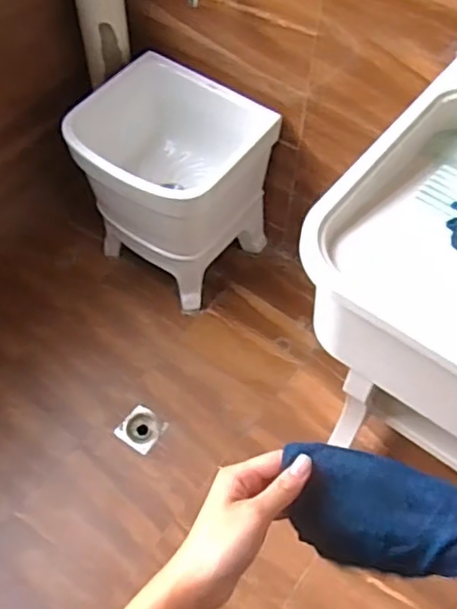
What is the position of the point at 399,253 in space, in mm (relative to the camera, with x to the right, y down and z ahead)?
(250, -74, 905)

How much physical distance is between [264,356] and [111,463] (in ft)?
1.58

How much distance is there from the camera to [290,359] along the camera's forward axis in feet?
5.36

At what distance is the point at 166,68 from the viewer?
60.52 inches

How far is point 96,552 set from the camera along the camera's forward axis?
136.6cm

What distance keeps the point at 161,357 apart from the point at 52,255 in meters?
0.47

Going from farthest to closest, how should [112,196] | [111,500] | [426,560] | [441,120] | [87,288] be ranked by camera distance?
[87,288] > [112,196] > [111,500] > [441,120] > [426,560]

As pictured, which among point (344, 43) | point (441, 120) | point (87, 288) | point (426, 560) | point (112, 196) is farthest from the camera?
point (87, 288)

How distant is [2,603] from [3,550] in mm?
110

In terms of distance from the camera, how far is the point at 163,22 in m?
1.57

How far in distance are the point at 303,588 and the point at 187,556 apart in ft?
3.51

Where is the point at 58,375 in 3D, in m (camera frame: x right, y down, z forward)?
(-0.455, 0.190, 1.667)

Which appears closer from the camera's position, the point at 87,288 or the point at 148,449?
the point at 148,449

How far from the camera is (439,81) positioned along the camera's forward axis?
3.442 ft

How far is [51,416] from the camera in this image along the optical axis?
156.5 centimetres

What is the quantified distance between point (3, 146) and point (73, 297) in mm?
456

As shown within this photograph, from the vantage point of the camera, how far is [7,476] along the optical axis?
1481 millimetres

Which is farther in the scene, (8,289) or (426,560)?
(8,289)

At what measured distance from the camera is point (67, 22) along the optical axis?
1.64 m

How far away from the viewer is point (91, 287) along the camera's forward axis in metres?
1.82

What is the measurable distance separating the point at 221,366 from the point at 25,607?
2.399 feet

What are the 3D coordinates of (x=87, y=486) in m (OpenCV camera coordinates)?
(-0.330, 0.429, 1.452)

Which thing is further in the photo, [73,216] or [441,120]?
[73,216]
